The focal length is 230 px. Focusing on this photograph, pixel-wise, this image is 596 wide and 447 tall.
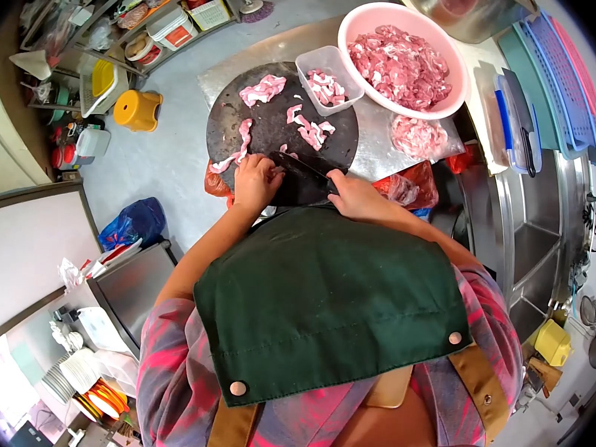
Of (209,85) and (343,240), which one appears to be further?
(209,85)

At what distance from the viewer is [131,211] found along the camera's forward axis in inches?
42.87

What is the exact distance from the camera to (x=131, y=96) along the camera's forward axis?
38.65 inches

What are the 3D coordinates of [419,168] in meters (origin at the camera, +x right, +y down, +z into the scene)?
(0.518, -0.234, 0.857)

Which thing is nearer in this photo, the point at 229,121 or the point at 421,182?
the point at 229,121

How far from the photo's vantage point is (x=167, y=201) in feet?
4.354

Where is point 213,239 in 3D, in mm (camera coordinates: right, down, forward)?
(-140, 26, 363)

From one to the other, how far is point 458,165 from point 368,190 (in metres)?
0.565

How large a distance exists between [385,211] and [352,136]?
218 mm

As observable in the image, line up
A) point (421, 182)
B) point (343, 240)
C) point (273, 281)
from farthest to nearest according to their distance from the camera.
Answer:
point (421, 182)
point (343, 240)
point (273, 281)

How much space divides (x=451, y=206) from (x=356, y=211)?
1.158 meters

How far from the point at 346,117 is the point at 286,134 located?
0.141 metres

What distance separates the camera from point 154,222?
1.232 meters

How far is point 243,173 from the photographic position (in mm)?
429

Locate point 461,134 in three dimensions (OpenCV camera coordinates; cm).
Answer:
(84.1, -45.4, 88.5)

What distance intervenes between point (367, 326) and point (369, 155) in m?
0.454

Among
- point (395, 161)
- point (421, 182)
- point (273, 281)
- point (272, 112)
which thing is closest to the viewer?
point (273, 281)

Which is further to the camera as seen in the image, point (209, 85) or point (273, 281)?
point (209, 85)

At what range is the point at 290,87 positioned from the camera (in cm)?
46.5

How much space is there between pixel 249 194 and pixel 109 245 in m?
1.276

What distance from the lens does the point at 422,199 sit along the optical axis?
0.877 meters

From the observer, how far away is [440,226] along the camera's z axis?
1111 millimetres

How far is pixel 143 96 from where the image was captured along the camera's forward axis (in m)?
1.021
